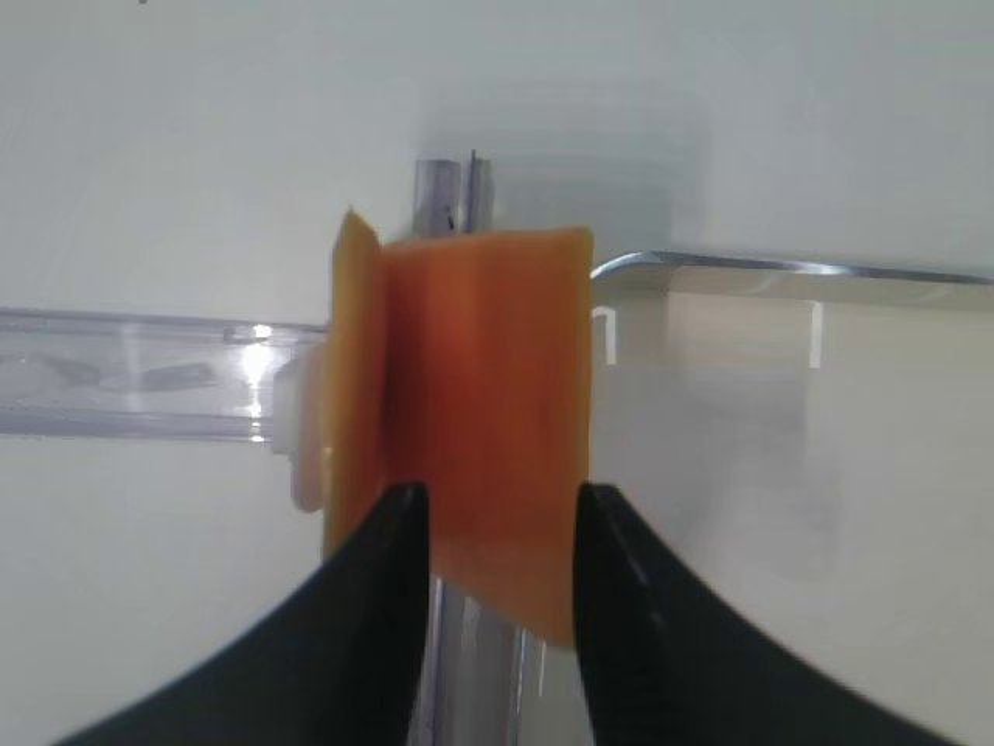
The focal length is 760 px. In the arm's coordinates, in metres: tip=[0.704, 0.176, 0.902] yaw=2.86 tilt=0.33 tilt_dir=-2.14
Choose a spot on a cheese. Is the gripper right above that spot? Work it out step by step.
Cheese: at (494, 404)
Where the gripper would land: (482, 458)
Offset right in the picture: about 0.003 m
Offset up in the picture: about 0.012 m
Picture right, in the arm's axes = (cos(yaw), sin(yaw)) = (cos(2.86), sin(2.86)) = (-0.961, 0.278)
Picture up, in the arm's axes = (-sin(yaw), cos(yaw)) = (-0.278, -0.961)
Move = offset right * picture right + offset up * picture up = 0.003 * (-0.961, 0.278) + 0.012 * (-0.278, -0.961) = (-0.006, -0.011) m
Target = tip + move = (0.704, 0.176) + (-0.006, -0.011) = (0.698, 0.165) m
Distance to move = sqrt((-0.006)^2 + (-0.011)^2) = 0.013 m
Lined up (within 0.02 m)? 0.013 < 0.02, so yes
